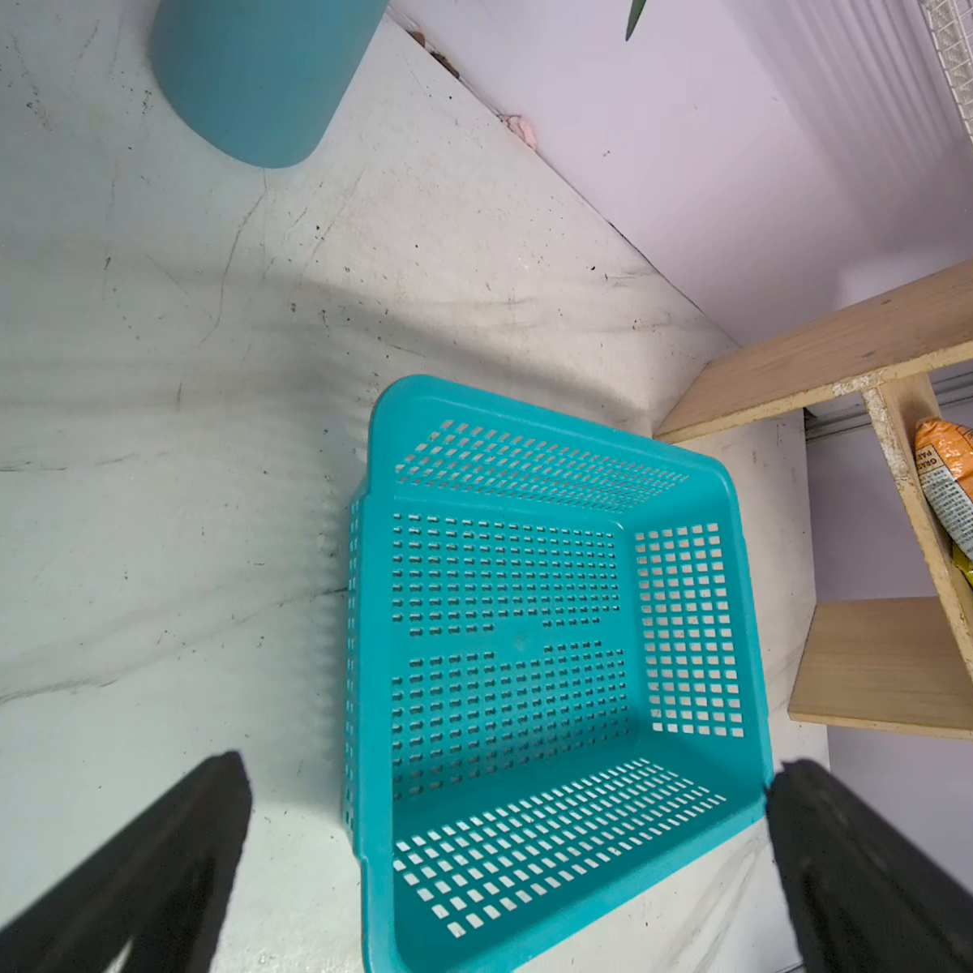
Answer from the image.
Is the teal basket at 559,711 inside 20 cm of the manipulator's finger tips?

no

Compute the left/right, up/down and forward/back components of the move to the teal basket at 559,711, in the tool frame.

right by 3.2 cm, down by 26.1 cm and forward by 24.7 cm

